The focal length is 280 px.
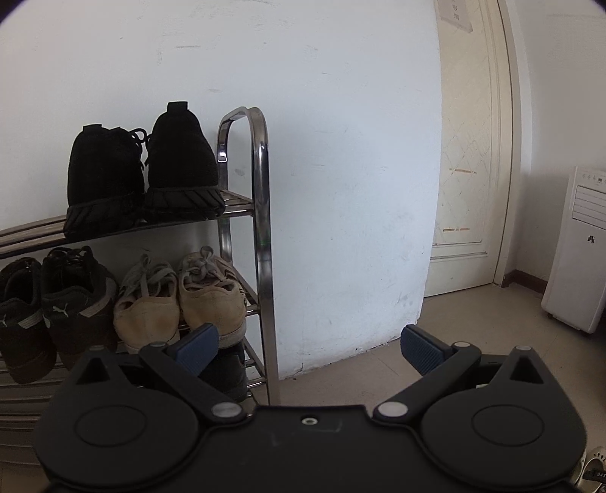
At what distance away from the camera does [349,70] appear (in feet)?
1.807

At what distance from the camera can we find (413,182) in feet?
2.456

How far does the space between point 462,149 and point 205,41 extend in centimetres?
108.3

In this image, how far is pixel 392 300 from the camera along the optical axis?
860 millimetres

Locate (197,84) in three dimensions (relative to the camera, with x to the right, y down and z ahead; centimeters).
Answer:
(-21.3, -33.4, 42.9)

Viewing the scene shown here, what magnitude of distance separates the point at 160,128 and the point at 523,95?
5.581ft

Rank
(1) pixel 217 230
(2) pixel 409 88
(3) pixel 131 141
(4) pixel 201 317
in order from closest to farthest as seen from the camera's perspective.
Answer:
1. (3) pixel 131 141
2. (4) pixel 201 317
3. (1) pixel 217 230
4. (2) pixel 409 88

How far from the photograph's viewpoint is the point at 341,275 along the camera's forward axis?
0.734 m

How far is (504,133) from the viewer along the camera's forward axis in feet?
3.546

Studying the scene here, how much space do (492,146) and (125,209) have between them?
1.452m

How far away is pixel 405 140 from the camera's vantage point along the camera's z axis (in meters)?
0.688

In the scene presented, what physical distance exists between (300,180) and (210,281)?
30.7 cm

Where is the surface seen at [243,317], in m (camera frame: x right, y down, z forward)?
(-0.081, 0.068, 0.337)

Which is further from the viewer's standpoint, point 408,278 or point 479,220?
point 479,220

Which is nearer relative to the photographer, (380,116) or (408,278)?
(380,116)

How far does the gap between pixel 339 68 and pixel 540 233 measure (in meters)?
1.432

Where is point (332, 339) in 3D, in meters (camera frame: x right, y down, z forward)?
(0.064, 0.224, 0.792)

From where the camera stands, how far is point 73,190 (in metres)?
0.194

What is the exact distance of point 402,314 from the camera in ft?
2.985

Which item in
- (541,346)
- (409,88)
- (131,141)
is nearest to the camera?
(131,141)

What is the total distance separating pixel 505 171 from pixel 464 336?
0.886 meters

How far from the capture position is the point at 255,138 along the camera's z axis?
1.019 ft

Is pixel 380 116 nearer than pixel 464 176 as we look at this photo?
Yes
